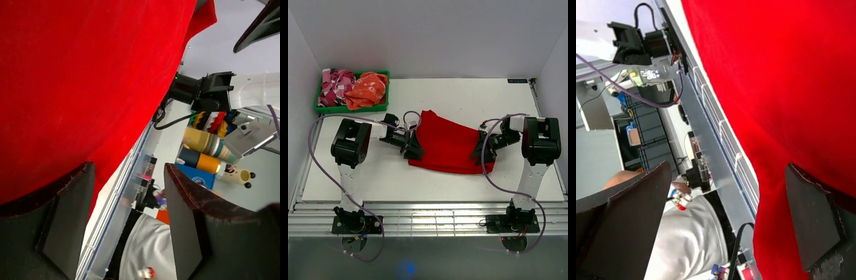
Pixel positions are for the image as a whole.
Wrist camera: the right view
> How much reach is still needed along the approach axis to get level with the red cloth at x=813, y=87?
0.015m from the fingertips.
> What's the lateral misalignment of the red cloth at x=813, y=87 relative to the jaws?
Maybe 0.045m right.
